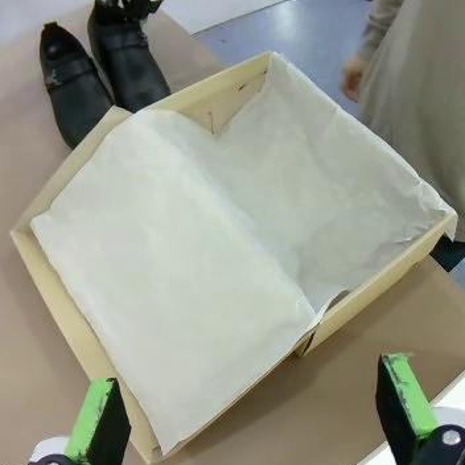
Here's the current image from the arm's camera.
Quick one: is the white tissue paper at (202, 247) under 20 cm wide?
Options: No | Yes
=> No
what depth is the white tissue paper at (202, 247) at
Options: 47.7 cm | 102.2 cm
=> 47.7 cm
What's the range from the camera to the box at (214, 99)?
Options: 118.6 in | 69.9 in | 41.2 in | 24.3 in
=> 24.3 in
